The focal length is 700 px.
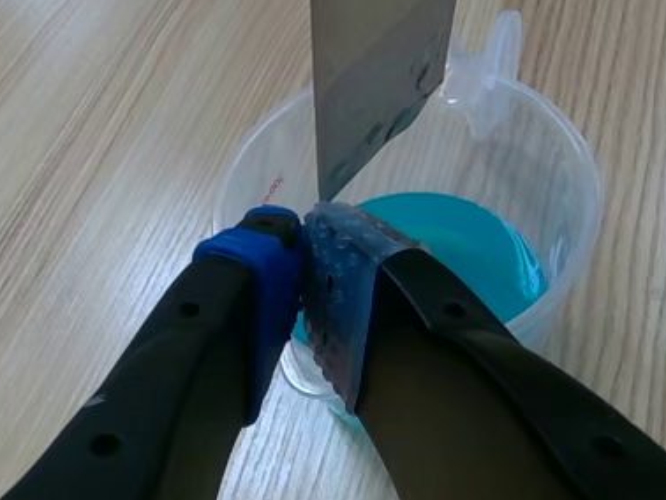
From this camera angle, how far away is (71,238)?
0.971 feet

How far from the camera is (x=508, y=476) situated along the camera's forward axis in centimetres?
7.6

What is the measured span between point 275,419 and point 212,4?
24.0 centimetres

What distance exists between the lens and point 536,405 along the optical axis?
0.246 feet

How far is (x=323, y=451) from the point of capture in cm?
22.9

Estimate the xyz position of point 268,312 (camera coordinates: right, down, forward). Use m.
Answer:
(-0.010, 0.010, 0.108)

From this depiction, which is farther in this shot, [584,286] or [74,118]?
[74,118]

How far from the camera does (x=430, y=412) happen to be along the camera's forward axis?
90 mm

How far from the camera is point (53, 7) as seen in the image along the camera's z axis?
0.399m

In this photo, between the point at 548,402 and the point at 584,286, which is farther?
the point at 584,286

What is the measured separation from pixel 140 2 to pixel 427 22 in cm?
31.0

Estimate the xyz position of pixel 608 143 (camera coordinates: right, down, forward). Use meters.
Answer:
(0.104, -0.041, 0.277)

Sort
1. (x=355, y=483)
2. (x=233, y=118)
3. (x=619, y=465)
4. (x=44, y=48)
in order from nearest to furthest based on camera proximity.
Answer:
(x=619, y=465) < (x=355, y=483) < (x=233, y=118) < (x=44, y=48)

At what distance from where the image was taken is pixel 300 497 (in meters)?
0.222

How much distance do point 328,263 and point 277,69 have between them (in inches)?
9.30

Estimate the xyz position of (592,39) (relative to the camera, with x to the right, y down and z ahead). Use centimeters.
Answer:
(11.1, -9.1, 30.7)

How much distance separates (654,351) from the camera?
231 millimetres

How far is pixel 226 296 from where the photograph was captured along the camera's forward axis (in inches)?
3.64

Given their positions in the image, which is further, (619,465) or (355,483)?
(355,483)

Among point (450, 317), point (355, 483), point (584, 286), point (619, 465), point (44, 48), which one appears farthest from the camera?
point (44, 48)

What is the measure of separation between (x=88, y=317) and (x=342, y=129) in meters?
0.185

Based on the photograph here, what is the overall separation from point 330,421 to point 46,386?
111 millimetres
